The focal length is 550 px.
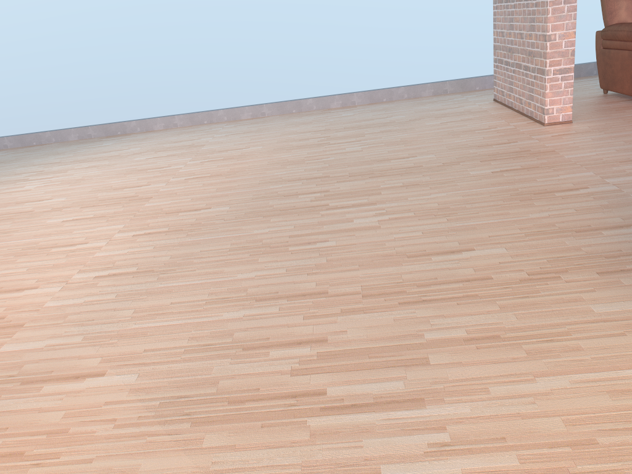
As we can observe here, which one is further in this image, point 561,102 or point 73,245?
point 561,102

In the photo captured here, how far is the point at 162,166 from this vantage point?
455 cm

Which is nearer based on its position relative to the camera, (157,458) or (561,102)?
(157,458)

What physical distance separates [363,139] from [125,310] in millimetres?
2866

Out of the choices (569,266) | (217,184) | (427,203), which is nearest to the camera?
(569,266)

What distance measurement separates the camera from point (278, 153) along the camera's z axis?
4.44m

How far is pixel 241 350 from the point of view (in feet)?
5.80

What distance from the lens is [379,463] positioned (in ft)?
4.10

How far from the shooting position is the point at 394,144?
13.9ft

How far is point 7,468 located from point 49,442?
11cm

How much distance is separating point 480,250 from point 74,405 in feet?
5.20

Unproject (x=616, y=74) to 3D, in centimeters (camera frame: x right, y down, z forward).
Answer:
(257, -139, 469)

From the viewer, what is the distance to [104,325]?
2.04 metres

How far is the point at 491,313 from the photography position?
1.78 m

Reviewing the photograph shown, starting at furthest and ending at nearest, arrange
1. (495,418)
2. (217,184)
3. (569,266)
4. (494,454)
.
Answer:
(217,184), (569,266), (495,418), (494,454)

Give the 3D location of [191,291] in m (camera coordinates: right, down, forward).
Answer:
(-0.51, 0.22, 2.22)

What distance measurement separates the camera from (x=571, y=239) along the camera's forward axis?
223 centimetres

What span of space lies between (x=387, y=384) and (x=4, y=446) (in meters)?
1.05

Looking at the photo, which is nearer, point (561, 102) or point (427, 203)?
point (427, 203)

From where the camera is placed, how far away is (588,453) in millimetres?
1201

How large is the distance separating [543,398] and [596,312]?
18.8 inches

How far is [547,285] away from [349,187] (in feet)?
5.19

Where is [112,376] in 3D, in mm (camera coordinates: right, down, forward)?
(-642, 438, 1723)
